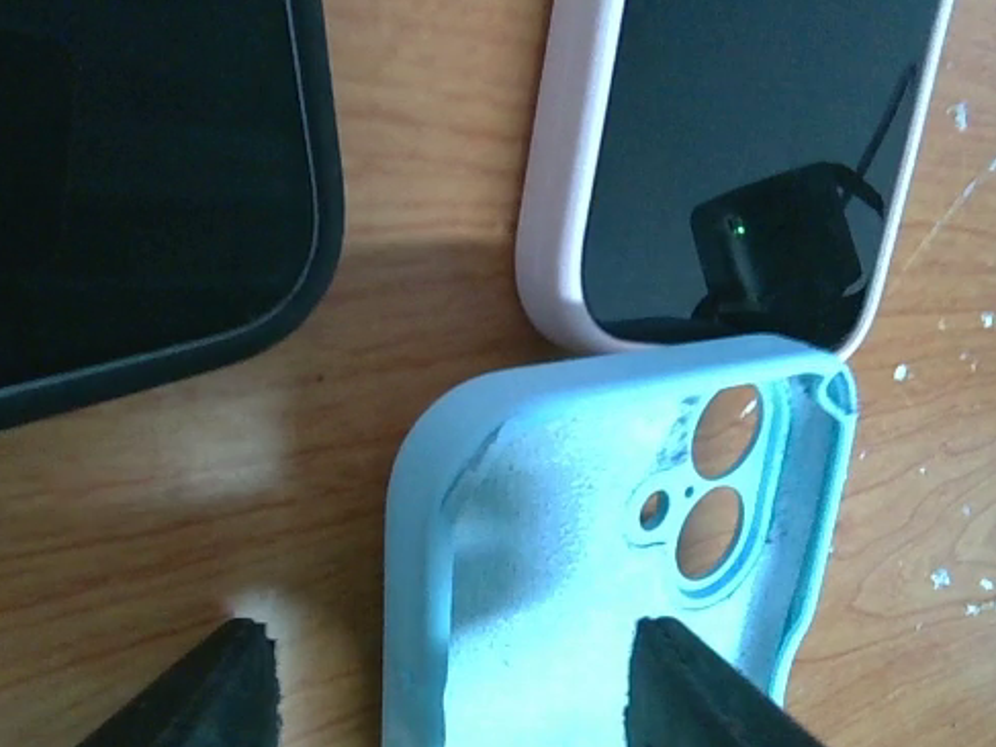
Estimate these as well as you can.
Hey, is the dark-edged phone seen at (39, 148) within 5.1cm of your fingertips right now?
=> No.
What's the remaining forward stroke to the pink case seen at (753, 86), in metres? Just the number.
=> 0.047
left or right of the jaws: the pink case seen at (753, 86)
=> right
